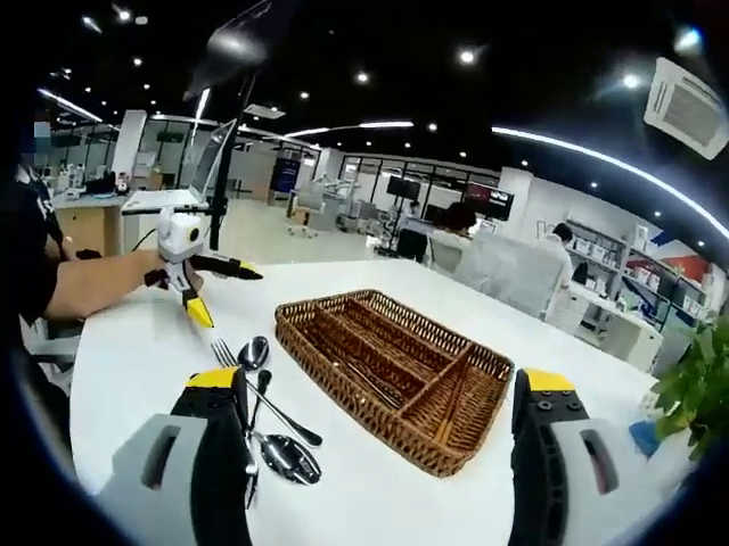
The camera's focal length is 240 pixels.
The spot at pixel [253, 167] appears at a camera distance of 15.8 ft.
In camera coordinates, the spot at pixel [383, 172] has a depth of 17.3 ft.
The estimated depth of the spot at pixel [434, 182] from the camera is 17.3 ft.
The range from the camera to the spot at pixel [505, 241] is 3.2 ft.
